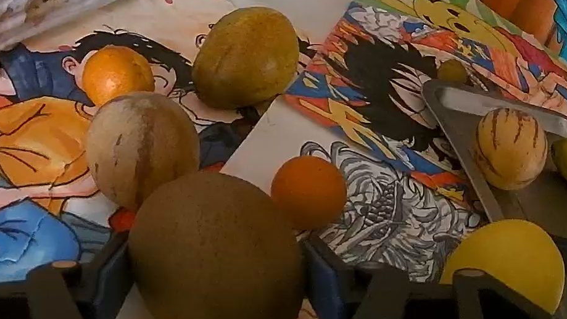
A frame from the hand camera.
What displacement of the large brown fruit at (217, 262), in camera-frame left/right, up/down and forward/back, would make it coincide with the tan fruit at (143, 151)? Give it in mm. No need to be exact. 27 to the left, then 29 up, then 46 forward
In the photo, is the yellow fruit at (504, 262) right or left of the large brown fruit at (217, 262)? right
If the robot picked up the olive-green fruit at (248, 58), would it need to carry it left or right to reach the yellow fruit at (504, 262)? right
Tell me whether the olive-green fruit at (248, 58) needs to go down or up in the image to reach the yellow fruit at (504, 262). down
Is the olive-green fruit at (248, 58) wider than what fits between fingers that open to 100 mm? No
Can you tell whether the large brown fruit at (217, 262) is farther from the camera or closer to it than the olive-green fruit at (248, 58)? closer
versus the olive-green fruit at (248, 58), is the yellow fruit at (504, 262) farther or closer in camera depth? closer
